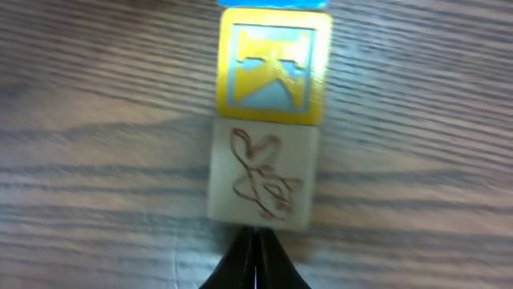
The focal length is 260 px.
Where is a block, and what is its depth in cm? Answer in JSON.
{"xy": [264, 152], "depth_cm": 8.7}
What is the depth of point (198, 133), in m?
0.11
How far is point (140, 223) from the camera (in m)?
0.11
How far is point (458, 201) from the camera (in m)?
0.10
